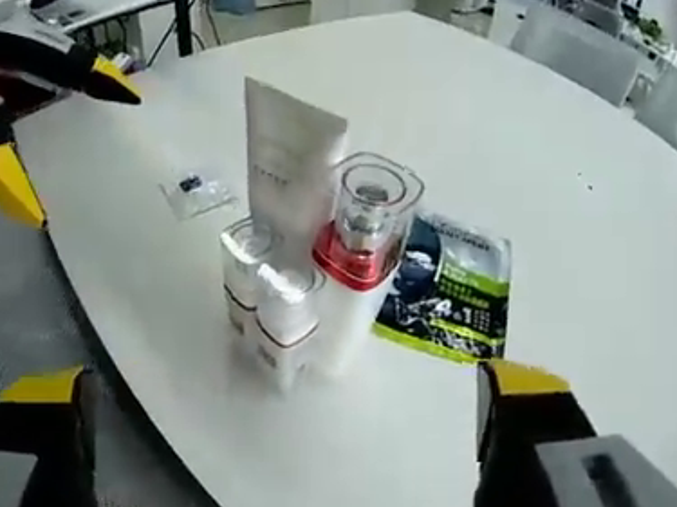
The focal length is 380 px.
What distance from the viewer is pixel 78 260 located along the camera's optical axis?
29.4 cm

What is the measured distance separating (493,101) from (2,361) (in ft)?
2.612

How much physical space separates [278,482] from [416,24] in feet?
3.624

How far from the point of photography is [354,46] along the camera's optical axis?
28.53 inches

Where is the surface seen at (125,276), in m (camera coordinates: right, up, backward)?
(-0.183, -0.025, -0.294)

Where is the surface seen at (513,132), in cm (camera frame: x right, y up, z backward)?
(29.4, 18.6, -55.7)

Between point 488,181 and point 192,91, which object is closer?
point 488,181

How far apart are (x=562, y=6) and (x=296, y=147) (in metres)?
4.773

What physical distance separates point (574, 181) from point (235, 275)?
1.725ft

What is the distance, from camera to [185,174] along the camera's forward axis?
0.391 m

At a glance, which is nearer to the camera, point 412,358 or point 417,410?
point 417,410

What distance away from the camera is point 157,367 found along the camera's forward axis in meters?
0.250

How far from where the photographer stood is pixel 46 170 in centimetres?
36.2

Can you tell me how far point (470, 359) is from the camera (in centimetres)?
29.1

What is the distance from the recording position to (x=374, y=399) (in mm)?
263

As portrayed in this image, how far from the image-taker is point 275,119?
0.536 ft

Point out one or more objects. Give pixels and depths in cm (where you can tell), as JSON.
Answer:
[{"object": "red collar", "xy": [360, 242], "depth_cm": 17.0}, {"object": "tall white tube", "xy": [289, 175], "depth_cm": 17.3}, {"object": "small clear packet", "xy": [195, 195]}]

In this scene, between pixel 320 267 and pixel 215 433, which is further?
pixel 215 433
